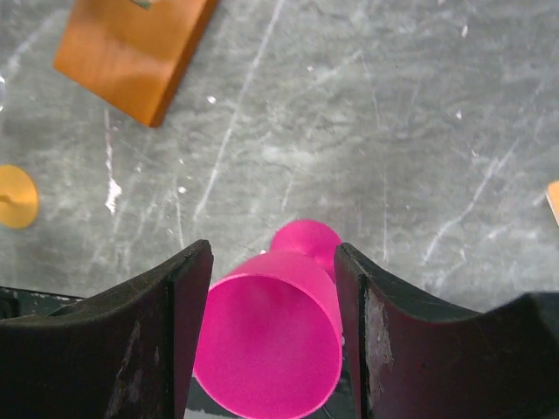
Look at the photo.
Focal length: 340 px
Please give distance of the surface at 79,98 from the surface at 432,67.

Estimated: 34.7 cm.

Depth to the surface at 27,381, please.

Somewhere near 4.9 cm.

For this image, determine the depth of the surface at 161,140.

I'd say 34.6 cm.

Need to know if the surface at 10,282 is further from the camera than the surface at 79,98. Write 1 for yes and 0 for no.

1

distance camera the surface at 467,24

Roughly 27.6 cm.

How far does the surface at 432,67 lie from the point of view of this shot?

Roughly 28.6 cm from the viewpoint.

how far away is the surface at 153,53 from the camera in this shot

It's 31.2 cm away.

